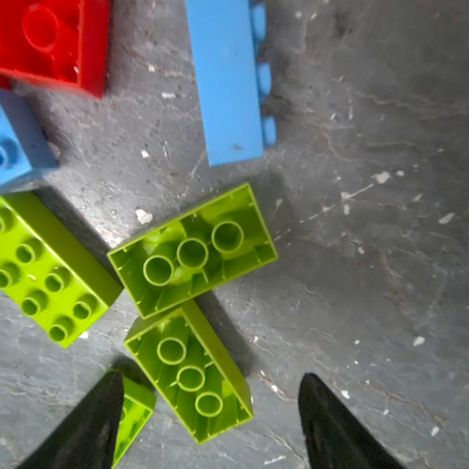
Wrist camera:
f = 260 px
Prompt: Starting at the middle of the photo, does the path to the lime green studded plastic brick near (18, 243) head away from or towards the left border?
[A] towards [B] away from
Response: A

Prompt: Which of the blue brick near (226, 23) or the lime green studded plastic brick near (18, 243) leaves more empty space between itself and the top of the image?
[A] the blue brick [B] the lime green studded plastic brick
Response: B

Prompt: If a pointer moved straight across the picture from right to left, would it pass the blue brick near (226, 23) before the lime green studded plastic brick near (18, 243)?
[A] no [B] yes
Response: B

